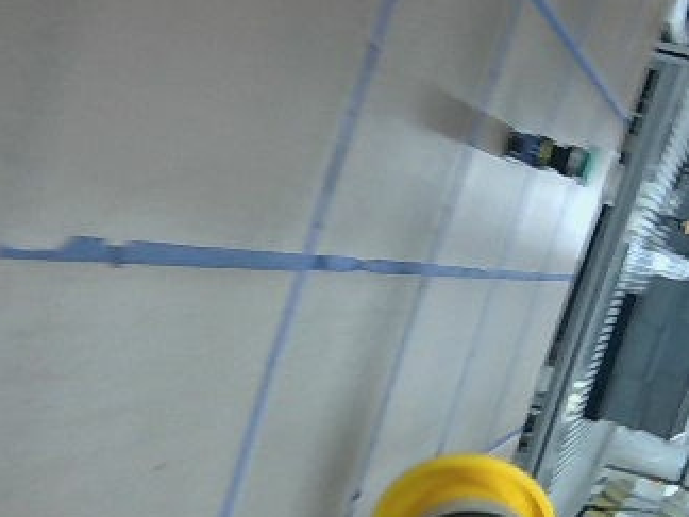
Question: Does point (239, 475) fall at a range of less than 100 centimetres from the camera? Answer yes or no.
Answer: Yes

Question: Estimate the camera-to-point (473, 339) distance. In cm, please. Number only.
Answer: 101.4

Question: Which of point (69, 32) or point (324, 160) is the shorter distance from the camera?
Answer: point (69, 32)

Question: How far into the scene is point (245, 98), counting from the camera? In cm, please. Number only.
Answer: 47.0

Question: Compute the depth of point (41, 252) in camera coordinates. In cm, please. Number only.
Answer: 37.3

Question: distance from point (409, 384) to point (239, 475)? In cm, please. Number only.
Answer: 29.2

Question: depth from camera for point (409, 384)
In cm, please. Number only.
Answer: 85.6

